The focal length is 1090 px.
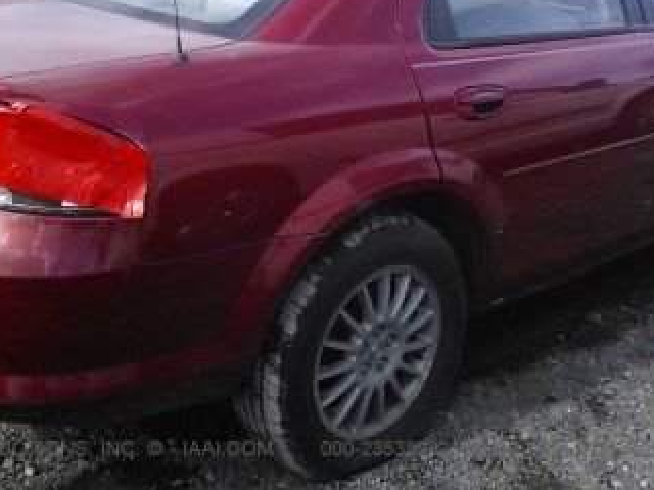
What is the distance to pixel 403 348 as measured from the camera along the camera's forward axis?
9.52 ft

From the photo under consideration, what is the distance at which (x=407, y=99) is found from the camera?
269 cm

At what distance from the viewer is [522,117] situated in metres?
2.99

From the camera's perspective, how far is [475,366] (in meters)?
3.50

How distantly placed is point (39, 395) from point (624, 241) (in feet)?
6.93

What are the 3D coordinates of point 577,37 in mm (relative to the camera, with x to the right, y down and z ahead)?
(744, -617, 3246)

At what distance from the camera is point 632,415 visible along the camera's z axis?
3.27 m

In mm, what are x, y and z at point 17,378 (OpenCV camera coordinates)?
(-633, 273, 2238)

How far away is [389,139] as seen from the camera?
265 cm

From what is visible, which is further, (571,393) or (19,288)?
(571,393)

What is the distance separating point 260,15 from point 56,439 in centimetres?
125

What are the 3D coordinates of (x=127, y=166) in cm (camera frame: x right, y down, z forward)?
(-40, -16, 219)

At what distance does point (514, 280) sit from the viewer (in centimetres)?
324

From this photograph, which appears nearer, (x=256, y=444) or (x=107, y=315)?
(x=107, y=315)

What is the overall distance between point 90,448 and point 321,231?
3.00 ft

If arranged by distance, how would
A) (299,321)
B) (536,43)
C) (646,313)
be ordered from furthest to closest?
(646,313)
(536,43)
(299,321)

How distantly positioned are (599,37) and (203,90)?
149cm

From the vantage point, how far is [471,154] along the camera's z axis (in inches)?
113

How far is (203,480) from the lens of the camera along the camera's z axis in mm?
2817

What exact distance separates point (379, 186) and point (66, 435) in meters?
1.10

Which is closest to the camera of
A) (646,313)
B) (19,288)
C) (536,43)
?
(19,288)

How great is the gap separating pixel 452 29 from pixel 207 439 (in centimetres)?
128

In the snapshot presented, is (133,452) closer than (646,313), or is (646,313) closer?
(133,452)
